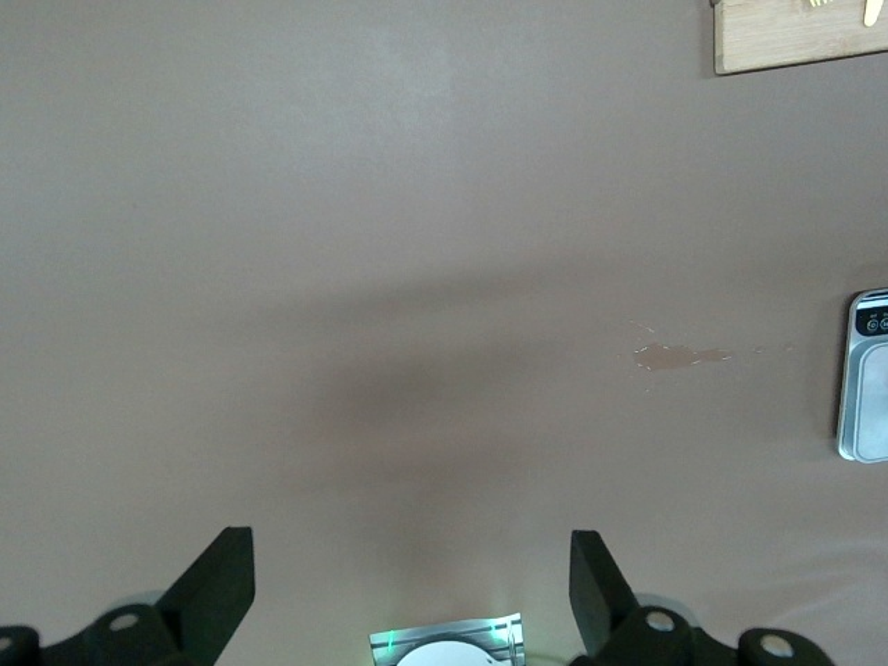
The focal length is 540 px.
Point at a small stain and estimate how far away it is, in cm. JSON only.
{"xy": [655, 357], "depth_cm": 59.1}
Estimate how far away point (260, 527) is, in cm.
62.5
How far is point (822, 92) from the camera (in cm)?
51.7
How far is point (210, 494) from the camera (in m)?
0.61
